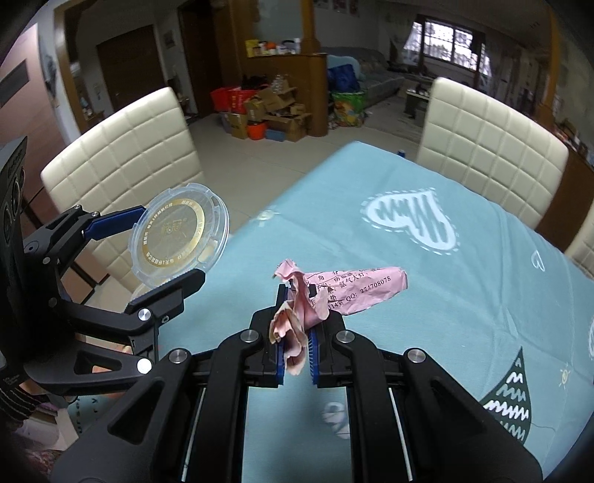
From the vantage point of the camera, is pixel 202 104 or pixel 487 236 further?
pixel 202 104

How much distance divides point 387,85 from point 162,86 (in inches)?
148.50

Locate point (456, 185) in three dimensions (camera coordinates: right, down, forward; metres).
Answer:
(0.333, -0.109, 0.382)

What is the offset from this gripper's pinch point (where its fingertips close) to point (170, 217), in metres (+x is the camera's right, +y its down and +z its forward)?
(-0.094, -0.052, 0.023)

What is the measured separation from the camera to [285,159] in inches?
74.92

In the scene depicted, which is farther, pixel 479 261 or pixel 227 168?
pixel 227 168

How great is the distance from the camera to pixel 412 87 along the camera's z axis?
320.1cm

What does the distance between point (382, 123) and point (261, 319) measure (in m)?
2.924

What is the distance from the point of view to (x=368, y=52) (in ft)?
11.111

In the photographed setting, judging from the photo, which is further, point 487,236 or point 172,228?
point 487,236

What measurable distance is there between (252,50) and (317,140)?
4.165ft

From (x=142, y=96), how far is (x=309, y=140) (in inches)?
119.74

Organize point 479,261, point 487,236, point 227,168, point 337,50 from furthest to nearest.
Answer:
point 337,50 → point 227,168 → point 487,236 → point 479,261

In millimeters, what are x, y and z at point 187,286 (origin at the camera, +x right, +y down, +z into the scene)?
(-64, 28, 122)

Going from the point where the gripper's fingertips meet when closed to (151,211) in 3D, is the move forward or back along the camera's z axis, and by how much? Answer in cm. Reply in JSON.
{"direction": "forward", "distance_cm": 2.8}

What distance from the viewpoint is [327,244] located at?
0.310m

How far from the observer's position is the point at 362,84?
7.455ft

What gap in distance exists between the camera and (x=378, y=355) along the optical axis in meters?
0.065

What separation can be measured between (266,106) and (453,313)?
227.0 centimetres

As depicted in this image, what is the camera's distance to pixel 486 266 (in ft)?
0.853

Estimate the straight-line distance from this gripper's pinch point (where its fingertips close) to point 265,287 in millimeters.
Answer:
151

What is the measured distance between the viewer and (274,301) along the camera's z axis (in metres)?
0.261

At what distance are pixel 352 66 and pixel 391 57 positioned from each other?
338.9cm

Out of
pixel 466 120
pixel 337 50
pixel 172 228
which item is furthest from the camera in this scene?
pixel 337 50

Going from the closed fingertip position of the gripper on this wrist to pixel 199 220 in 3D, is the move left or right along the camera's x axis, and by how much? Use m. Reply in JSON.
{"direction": "left", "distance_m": 0.067}

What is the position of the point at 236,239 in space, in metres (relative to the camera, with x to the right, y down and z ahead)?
(-0.087, 0.001, 0.330)

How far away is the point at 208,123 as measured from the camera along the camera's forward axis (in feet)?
9.141
